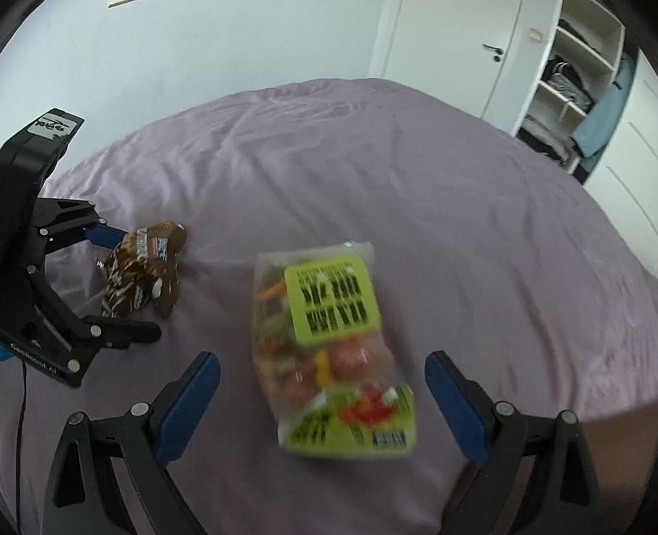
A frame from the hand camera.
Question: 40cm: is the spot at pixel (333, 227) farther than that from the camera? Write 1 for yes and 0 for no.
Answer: 0

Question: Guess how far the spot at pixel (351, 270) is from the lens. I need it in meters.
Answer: roughly 0.131m

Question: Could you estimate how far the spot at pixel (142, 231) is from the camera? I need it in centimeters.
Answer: roughly 15.4cm

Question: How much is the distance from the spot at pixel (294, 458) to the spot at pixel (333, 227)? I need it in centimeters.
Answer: roughly 18.0cm

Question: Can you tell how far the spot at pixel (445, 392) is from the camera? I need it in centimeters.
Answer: roughly 8.6cm

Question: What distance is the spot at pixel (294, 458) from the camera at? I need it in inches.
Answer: roughly 4.7in

